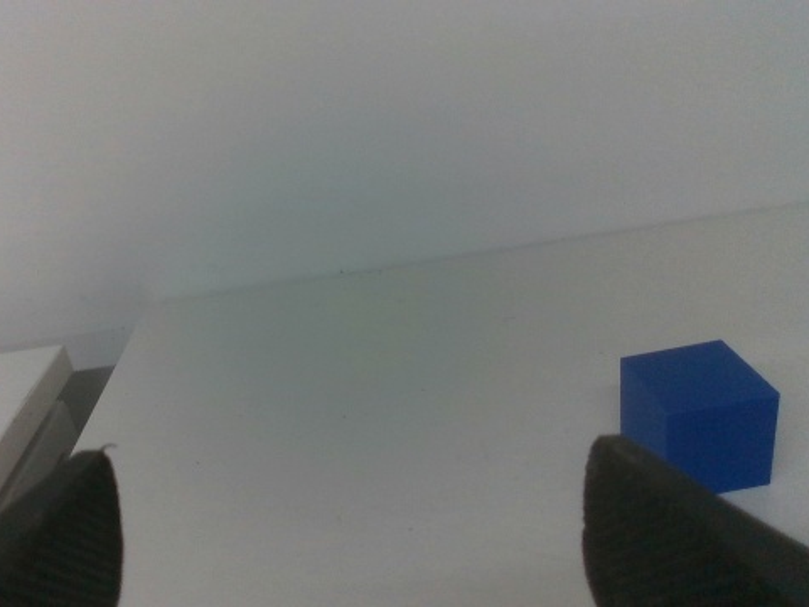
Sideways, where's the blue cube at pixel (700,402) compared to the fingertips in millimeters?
Around 159 millimetres to the right.

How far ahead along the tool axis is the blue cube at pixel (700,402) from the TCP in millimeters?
Approximately 194 millimetres.

